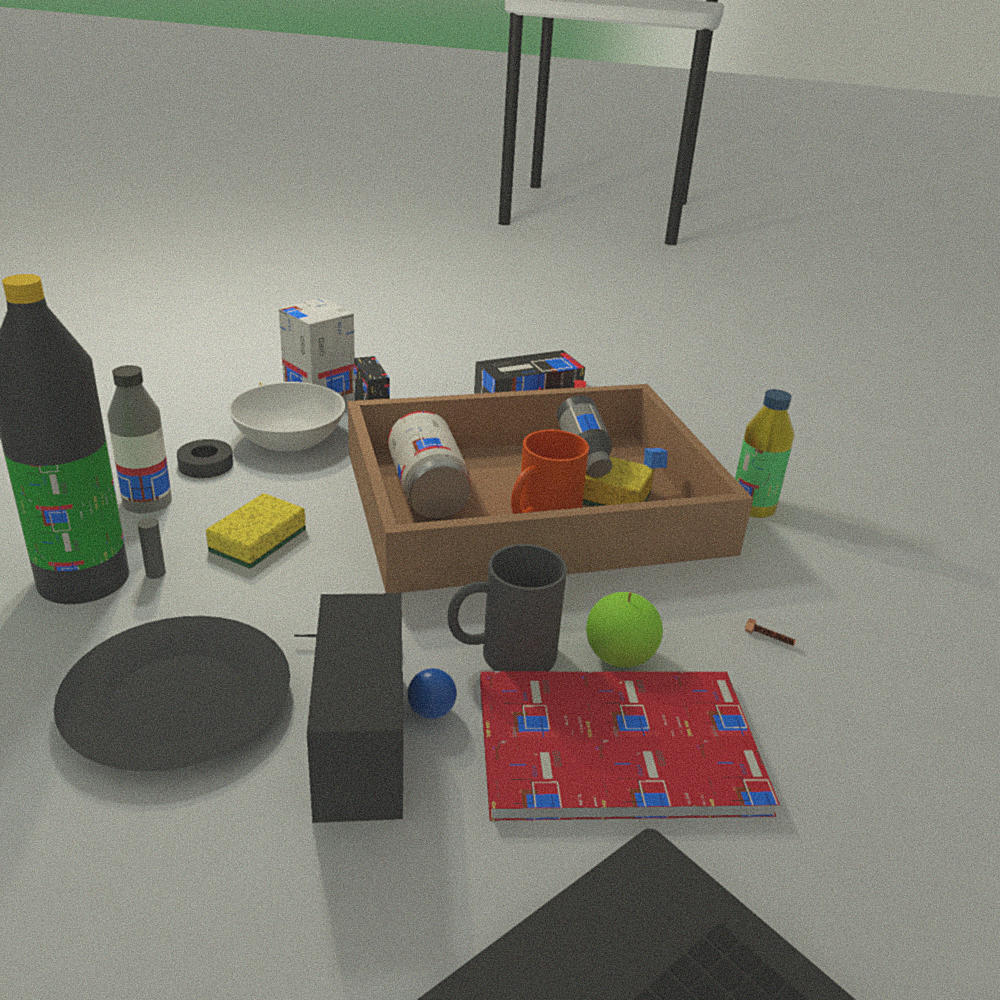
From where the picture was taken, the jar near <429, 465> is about 105.5 centimetres away.
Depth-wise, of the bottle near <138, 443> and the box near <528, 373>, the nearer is the bottle.
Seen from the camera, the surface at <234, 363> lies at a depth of 144.0 centimetres.
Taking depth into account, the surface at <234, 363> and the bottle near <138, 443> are 43.3 centimetres apart.
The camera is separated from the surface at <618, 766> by 77.4 centimetres.
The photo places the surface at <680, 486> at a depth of 117.9 centimetres.
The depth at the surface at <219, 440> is 119.3 centimetres.
